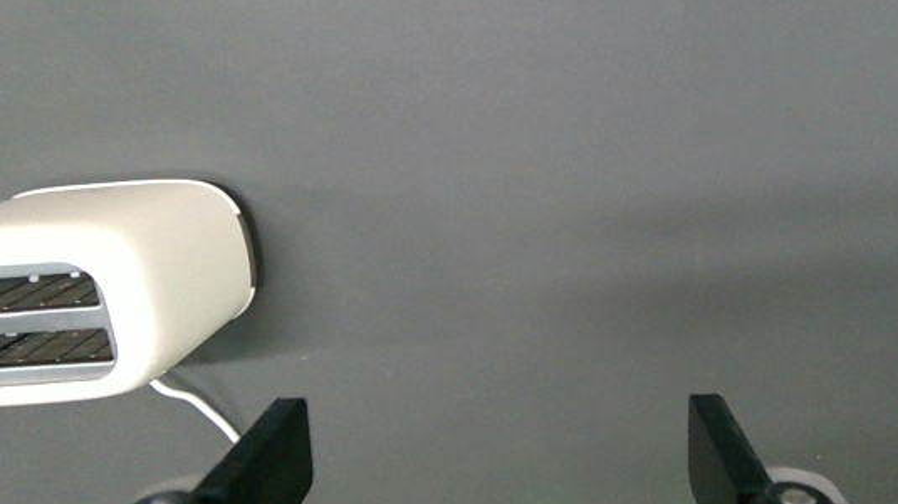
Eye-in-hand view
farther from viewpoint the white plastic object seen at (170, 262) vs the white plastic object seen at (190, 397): white plastic object seen at (190, 397)
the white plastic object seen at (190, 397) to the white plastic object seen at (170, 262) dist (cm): 23
